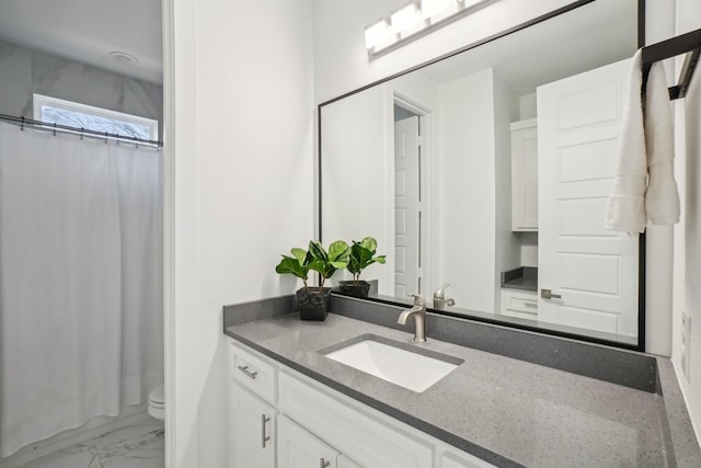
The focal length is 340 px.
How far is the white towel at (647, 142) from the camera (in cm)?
56.4
